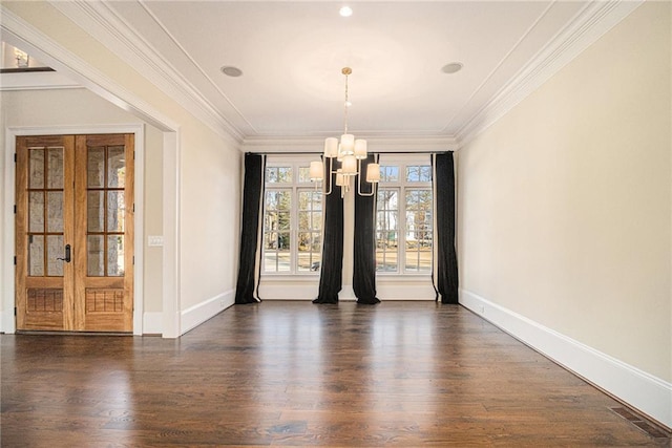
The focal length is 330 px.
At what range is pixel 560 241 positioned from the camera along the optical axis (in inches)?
122

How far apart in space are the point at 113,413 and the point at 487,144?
511 centimetres

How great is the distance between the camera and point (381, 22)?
2.73 m

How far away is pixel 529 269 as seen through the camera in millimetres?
3613

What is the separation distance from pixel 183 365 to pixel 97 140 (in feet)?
9.76

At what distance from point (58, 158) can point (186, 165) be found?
1562 mm

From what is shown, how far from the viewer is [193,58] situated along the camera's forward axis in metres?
3.31

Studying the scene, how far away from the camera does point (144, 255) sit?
4.00 meters

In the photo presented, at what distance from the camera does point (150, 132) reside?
404 cm

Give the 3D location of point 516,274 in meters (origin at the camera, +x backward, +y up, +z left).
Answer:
(-3.92, -0.60, -2.15)

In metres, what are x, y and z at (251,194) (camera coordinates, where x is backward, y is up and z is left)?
(-6.08, 0.54, 1.57)

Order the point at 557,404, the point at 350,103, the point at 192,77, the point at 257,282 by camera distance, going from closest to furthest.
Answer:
the point at 557,404 → the point at 192,77 → the point at 350,103 → the point at 257,282

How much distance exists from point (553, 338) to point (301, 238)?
430cm

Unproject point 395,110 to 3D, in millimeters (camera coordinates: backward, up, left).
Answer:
(-4766, 1648, -862)

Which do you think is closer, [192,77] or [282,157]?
[192,77]

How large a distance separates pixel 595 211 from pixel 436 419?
2064 millimetres

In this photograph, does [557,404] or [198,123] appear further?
[198,123]

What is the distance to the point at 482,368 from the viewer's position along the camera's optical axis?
2994 mm

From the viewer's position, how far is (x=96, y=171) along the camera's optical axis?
13.4 feet

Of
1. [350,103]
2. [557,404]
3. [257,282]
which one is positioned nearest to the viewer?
[557,404]

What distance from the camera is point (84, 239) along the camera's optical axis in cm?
402

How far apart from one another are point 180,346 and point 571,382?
377cm

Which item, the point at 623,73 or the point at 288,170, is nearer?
the point at 623,73
